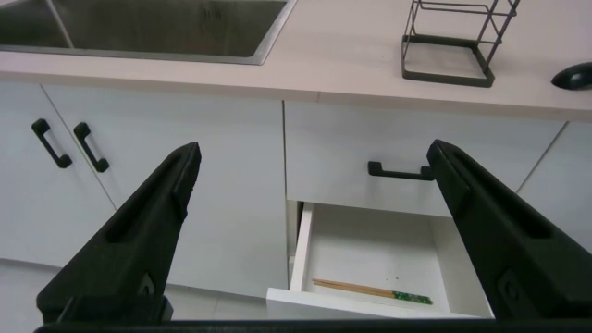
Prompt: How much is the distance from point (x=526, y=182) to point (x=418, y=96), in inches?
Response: Approximately 9.8 in.

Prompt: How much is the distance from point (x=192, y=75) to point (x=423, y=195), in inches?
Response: Approximately 16.3 in.

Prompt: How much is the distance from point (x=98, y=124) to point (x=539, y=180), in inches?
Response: Approximately 28.3 in.

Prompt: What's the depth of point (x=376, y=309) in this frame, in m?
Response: It's about 0.430 m away.

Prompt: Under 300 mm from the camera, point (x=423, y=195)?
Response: no

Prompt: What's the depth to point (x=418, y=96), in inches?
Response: About 15.2 in.

